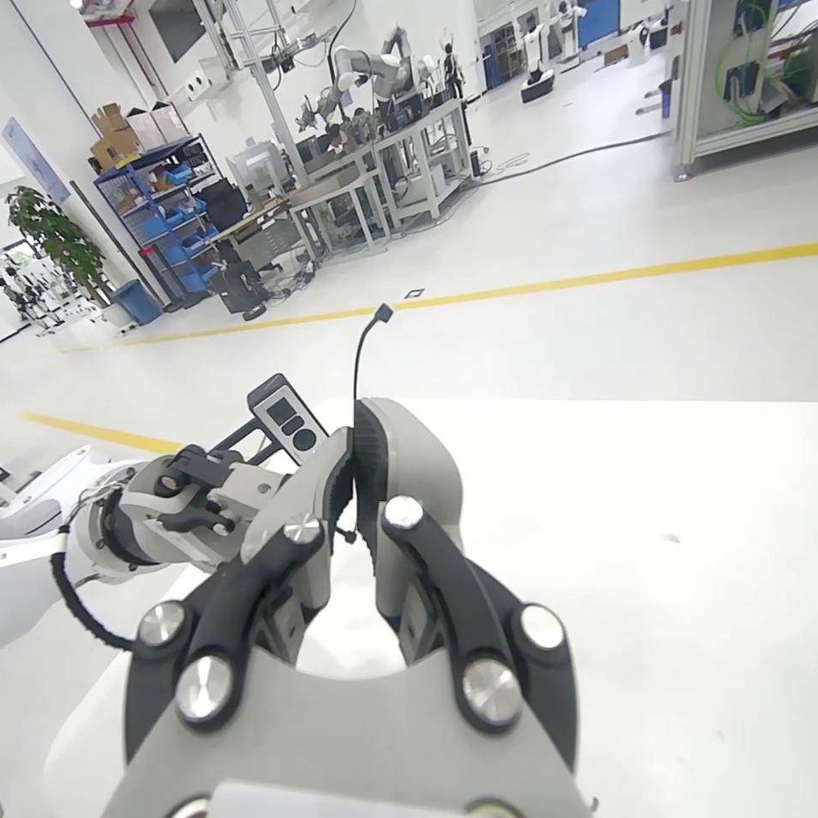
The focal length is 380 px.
**Question:** The potted plant at 43,223 width in meters?
**Answer:** 0.53

**Question:** At what distance from the camera does the potted plant at 43,223 appear in meters?
**Answer:** 4.37

